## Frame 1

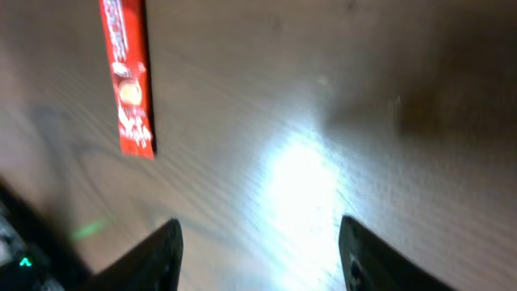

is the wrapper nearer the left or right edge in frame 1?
Left
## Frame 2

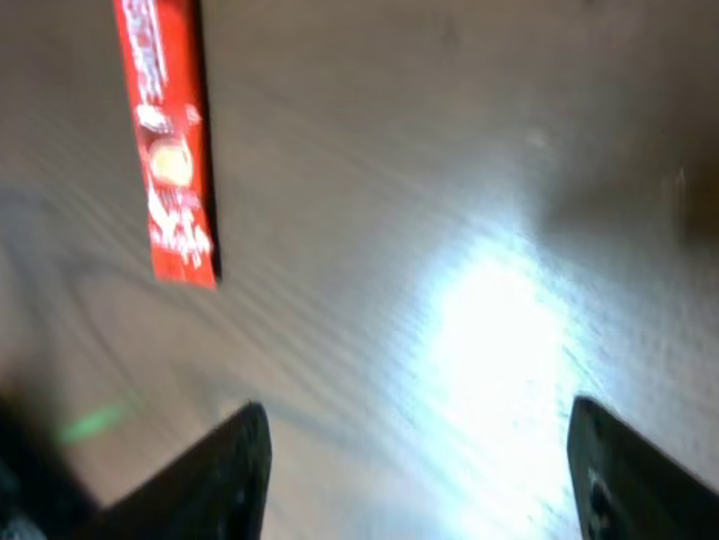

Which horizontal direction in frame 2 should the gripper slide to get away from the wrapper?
Right
